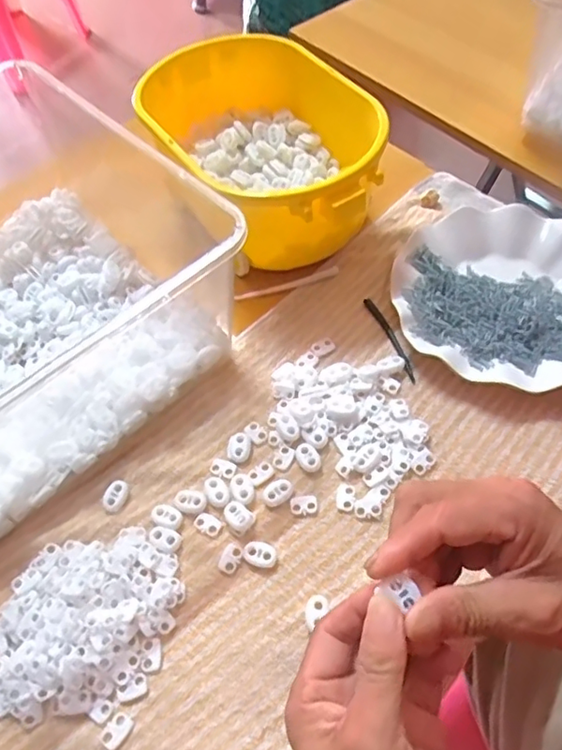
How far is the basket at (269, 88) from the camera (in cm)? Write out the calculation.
Edge pixels: (189, 44), (341, 248)
True size across the view ≈ 23.0 cm
Apparent size = √((341 − 189)² + (248 − 44)²) = 254 px
Focal length ≈ 570 px
Distance from the camera = focal length × true size ÷ apparent size = 570 × 23.0 ÷ 254 = 51.6 cm
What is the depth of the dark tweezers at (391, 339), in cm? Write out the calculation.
Edge pixels: (365, 298), (415, 379)
True size across the view ≈ 7.7 cm
Apparent size = √((415 − 365)² + (379 − 298)²) = 95 px
Distance from the camera = focal length × true size ÷ apparent size = 570 × 7.7 ÷ 95 = 46.2 cm
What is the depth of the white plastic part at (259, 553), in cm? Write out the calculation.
Edge pixels: (242, 555), (276, 555)
True size across the view ≈ 2.3 cm
Apparent size = 276 − 242 = 34 px
Distance from the camera = focal length × true size ÷ apparent size = 570 × 2.3 ÷ 34 = 38.6 cm
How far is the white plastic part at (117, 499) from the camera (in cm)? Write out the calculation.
Edge pixels: (123, 480), (107, 513)
True size across the view ≈ 2.5 cm
Apparent size = √((123 − 107)² + (513 − 480)²) = 37 px
Distance from the camera = focal length × true size ÷ apparent size = 570 × 2.5 ÷ 37 = 38.5 cm
